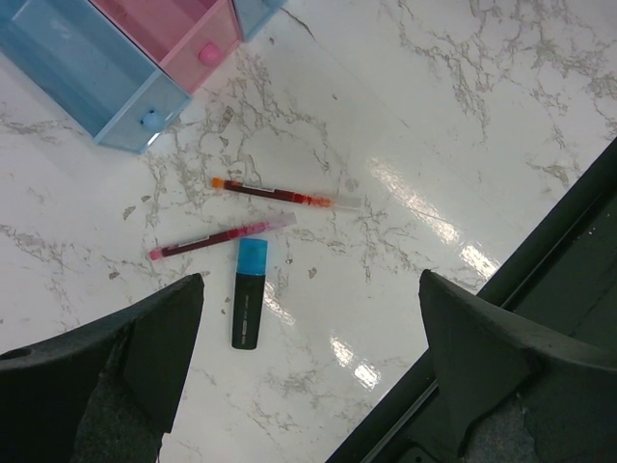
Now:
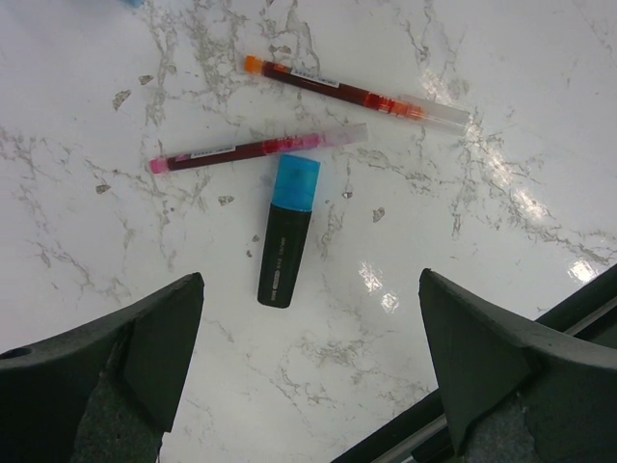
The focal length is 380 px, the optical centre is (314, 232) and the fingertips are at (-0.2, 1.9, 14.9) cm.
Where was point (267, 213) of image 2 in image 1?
[234, 280]
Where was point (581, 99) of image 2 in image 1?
[430, 184]
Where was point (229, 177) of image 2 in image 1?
[206, 258]
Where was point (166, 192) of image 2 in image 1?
[160, 273]
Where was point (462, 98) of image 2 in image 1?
[355, 190]
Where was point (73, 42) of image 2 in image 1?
[97, 179]
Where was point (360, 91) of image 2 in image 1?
[288, 192]
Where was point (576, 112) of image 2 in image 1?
[428, 192]
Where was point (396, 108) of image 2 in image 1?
[313, 201]
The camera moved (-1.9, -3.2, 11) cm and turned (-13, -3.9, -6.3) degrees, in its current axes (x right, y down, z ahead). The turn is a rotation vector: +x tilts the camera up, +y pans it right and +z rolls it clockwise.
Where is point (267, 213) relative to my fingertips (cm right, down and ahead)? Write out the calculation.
In image 1: (234, 280)
Lens distortion: small
Corrected for the turn = (234, 280) rotated by (13, 3.9, 6.3) degrees = (261, 186)
Disparity in y = 186 − 213 = -27 px
Pixels from centre = 186 − 232 = -46 px
Depth = (focal length × move down − pixels from centre × move ahead) ÷ disparity = (380 × (-3.2) − (-46) × 11) ÷ (-27) = (-1216 − (-506)) ÷ (-27) = -710 ÷ (-27) = 26.3 cm
Right of the camera = (x − centre x) × depth ÷ focal length = (267 − 314) × 26.3 ÷ 380 = -3.3 cm
Down from the camera = (y − centre y) × depth ÷ focal length = (213 − 232) × 26.3 ÷ 380 = -1.3 cm
From the fingertips = (right, down, depth) − fingertips = (-3.3, -1.3, 26.3) − (-0.2, 1.9, 14.9) = (-3.1, -3.2, 11.4) cm
Between the fingers? no
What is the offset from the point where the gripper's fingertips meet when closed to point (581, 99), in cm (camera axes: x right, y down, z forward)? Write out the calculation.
In image 1: (430, 184)
Lens distortion: small
Corrected for the turn = (430, 184) rotated by (13, 3.9, 6.3) degrees = (476, 106)
Disparity in x = 476 − 581 = -105 px
Pixels from centre = 476 − 314 = 162 px
Depth = (focal length × move right − pixels from centre × move ahead) ÷ disparity = (380 × (-1.9) − 162 × 11) ÷ (-105) = (-722 − 1782) ÷ (-105) = -2504 ÷ (-105) = 23.8 cm
Right of the camera ≈ 17.0 cm
Down from the camera ≈ -8.5 cm
From the fingertips = (right, down, depth) − fingertips = (17.0, -8.5, 23.8) − (-0.2, 1.9, 14.9) = (17.2, -10.4, 8.9) cm
Between the fingers? no
